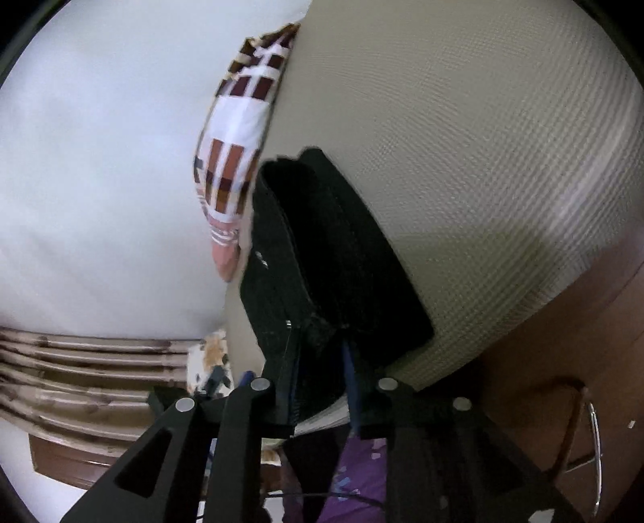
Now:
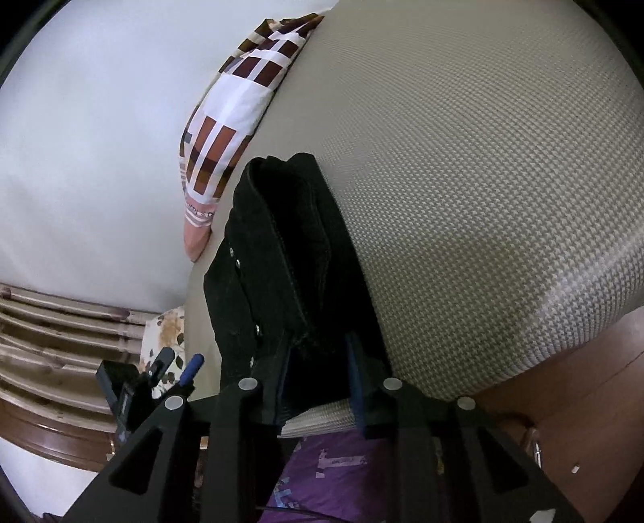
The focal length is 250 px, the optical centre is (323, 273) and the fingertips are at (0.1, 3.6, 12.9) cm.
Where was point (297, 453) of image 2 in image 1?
[350, 440]
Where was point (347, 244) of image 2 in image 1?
[375, 231]
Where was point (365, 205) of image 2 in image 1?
[386, 192]
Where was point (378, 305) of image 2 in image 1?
[422, 293]
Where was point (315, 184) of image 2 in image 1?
[329, 177]
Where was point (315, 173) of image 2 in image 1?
[327, 167]
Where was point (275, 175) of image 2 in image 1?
[285, 171]
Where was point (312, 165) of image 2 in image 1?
[322, 160]
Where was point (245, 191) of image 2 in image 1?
[260, 193]
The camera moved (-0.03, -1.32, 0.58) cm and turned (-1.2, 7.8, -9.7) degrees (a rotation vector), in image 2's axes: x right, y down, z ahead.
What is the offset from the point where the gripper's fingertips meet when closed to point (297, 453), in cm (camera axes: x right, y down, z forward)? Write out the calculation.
In image 1: (350, 440)
Lens distortion: too large to triangulate
Estimated depth: about 18.5 cm
Right of the camera: about -2.4 cm
Down from the camera: about 16.6 cm
Offset = (right, down, depth) - fingertips = (-2.4, 16.6, 18.5) - (0.1, 3.6, 12.9) = (-2.5, 13.0, 5.6) cm
Between the fingers? no
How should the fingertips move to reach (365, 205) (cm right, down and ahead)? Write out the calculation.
In image 1: (386, 192)
Lens distortion: too large to triangulate
Estimated depth: about 16.3 cm
Right of the camera: about 2.8 cm
Down from the camera: about -4.6 cm
Offset = (right, down, depth) - fingertips = (2.8, -4.6, 16.3) - (0.1, 3.6, 12.9) = (2.7, -8.2, 3.4) cm
Between the fingers? no
